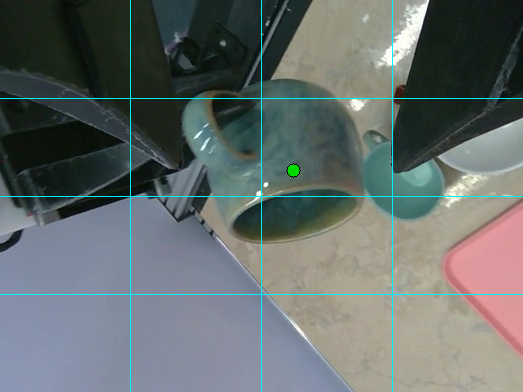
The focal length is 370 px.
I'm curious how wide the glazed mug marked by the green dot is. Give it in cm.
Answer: 9.8
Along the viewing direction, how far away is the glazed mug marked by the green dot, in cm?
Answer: 20.7
